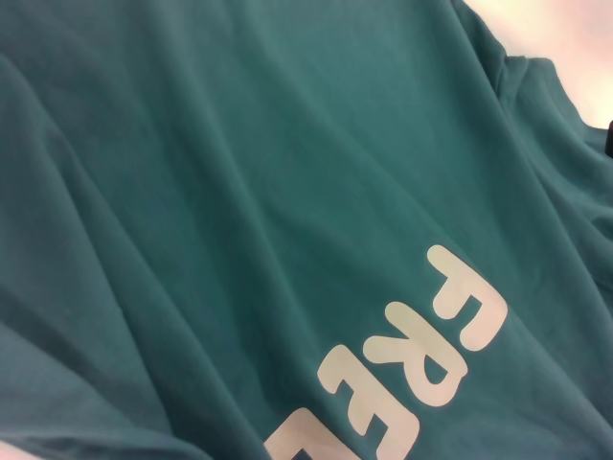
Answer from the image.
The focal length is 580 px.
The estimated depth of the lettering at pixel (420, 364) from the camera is 26.9 centimeters.
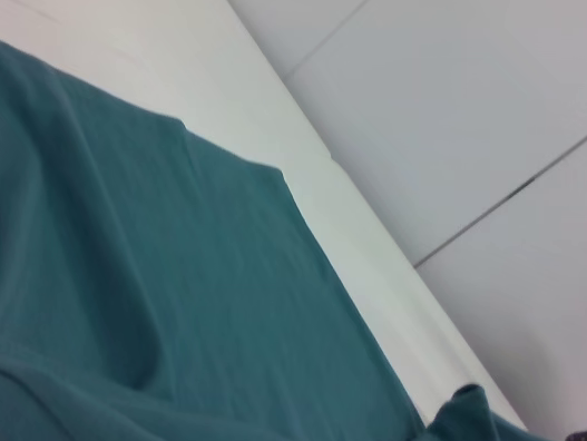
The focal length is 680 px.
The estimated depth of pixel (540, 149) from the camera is 95.9 centimeters.
